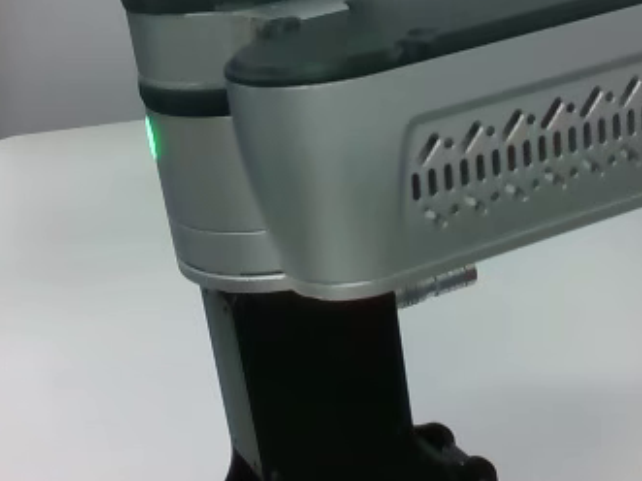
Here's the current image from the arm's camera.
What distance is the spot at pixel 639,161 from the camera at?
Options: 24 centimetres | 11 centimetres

24 centimetres

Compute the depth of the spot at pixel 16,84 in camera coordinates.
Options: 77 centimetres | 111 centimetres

77 centimetres

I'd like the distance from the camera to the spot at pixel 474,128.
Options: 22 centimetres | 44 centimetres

22 centimetres

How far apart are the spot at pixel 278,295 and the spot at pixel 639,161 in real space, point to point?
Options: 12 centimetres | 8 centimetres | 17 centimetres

8 centimetres

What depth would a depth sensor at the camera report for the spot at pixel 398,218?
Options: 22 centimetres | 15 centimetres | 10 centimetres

22 centimetres

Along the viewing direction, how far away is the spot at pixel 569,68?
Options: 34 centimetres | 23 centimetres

23 centimetres

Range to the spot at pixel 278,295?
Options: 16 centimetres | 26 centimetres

26 centimetres

